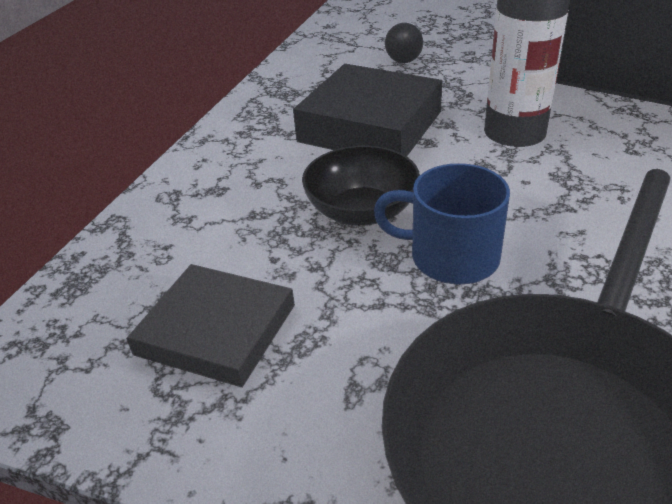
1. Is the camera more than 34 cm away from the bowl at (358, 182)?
Yes.
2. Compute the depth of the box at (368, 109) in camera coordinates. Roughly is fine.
Around 74 cm.
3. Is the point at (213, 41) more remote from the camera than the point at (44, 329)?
Yes.
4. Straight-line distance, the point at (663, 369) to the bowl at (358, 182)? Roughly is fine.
Around 36 cm.
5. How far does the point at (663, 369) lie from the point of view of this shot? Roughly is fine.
Around 46 cm.
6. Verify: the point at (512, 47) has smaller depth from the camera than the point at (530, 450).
No.
